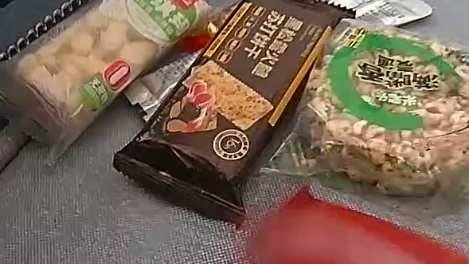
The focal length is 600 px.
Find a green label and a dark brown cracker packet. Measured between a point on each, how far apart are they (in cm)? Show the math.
Green label: pixel (382, 78), depth ≈ 23.8 cm
Dark brown cracker packet: pixel (201, 147), depth ≈ 21.6 cm
Gap across the image ≈ 7.4 cm
Depth gap = 23.8 - 21.6 = 2.2 cm
Straight-line distance = sqrt(gap across the image^2 + depth gap^2) = sqrt(7.4^2 + 2.2^2) = 7.7 cm
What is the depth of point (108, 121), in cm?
25.2
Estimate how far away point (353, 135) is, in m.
0.218
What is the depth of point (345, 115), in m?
0.223
